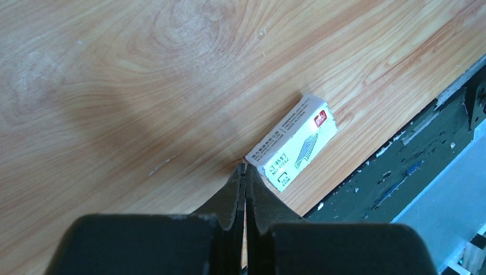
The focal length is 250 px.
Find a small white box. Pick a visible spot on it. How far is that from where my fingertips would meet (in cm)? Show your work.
Where the fingertips would meet: pixel (245, 168), depth ≈ 14.9 cm
Small white box: pixel (301, 134), depth ≈ 14.2 cm
Ahead = object depth - fingertip depth = 14.2 - 14.9 = -0.7 cm
Right of the fingertips ≈ 3.2 cm
Down from the fingertips ≈ -2.0 cm
Total distance = √(ahead² + right² + down²) = √((-0.7)² + 3.2² + (-2.0)²) = 3.8 cm
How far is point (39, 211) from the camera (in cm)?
10.7
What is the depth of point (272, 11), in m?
0.124
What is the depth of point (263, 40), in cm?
12.7
